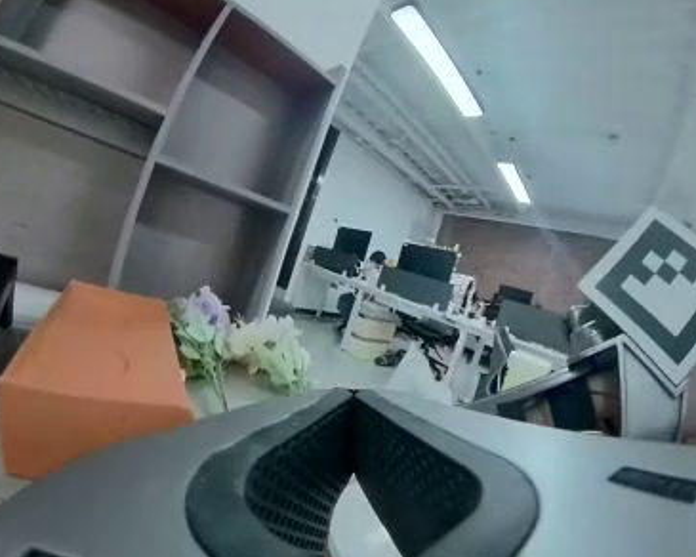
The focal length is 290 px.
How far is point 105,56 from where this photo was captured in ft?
1.012

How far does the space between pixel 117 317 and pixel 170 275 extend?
0.826ft

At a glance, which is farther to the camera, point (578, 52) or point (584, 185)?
point (584, 185)

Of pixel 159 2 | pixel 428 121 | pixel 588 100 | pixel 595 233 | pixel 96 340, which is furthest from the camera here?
pixel 595 233

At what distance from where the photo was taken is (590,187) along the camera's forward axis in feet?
10.002

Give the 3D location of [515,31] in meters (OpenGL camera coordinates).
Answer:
(1.220, 1.733, -1.432)

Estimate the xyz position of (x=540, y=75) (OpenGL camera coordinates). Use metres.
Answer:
(1.596, 1.621, -1.734)

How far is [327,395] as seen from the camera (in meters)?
0.105

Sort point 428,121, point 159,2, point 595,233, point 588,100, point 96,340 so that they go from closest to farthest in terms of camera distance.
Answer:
1. point 96,340
2. point 159,2
3. point 588,100
4. point 428,121
5. point 595,233

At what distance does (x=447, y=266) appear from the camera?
7.912ft

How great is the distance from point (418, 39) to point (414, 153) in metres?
2.598

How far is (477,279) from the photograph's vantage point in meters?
4.852

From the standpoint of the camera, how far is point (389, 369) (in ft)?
9.563

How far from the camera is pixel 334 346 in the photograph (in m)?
3.150

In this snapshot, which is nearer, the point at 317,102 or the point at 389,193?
the point at 317,102

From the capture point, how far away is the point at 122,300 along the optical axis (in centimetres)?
32.0

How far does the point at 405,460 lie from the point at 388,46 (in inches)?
112.17

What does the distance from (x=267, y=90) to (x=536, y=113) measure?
2885 millimetres

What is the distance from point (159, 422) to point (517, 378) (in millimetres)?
1894

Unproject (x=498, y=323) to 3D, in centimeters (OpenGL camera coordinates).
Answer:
(111.3, -35.1, -199.5)

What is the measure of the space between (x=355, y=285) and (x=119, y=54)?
9.048 feet

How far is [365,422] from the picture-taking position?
0.101 metres

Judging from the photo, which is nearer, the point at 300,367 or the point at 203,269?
the point at 300,367
